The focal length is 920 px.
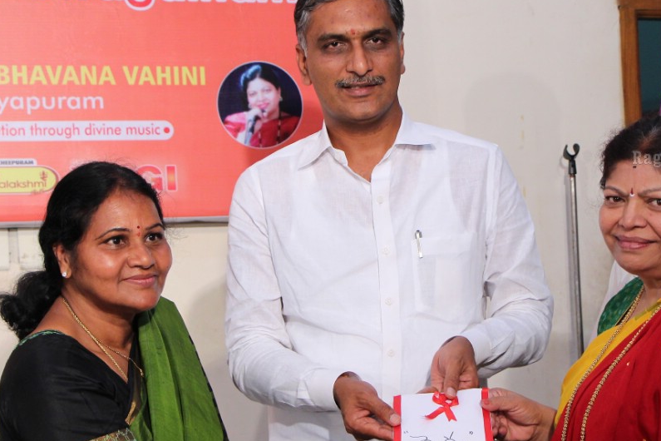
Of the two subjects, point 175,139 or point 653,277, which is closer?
point 653,277

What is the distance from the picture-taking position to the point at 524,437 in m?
2.05

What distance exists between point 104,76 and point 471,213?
151 centimetres

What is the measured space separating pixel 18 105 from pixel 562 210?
1986 mm

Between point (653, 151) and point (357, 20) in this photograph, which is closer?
point (653, 151)

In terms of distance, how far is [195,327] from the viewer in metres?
3.30

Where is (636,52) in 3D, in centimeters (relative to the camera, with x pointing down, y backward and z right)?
(-65, -353, 119)

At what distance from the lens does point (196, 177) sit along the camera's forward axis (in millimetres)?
3242

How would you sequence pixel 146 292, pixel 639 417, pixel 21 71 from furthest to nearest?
pixel 21 71
pixel 146 292
pixel 639 417

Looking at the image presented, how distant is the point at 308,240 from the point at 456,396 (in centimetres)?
60

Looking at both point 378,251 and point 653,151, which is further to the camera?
point 378,251

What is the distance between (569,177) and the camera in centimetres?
348

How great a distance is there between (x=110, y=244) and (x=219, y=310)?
134 cm

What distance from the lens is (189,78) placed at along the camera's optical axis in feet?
10.7

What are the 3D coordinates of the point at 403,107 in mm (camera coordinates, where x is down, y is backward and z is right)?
(-424, -3478, 276)

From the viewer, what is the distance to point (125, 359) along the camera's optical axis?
2.08m

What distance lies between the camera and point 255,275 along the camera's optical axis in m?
2.29

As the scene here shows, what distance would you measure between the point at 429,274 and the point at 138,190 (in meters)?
0.71

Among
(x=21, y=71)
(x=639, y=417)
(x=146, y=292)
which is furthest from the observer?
(x=21, y=71)

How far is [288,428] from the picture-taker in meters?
2.24

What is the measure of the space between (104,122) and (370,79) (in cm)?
130

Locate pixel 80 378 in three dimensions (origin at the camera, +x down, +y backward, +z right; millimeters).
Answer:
(313, -1855, -494)

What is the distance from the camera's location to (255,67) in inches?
129
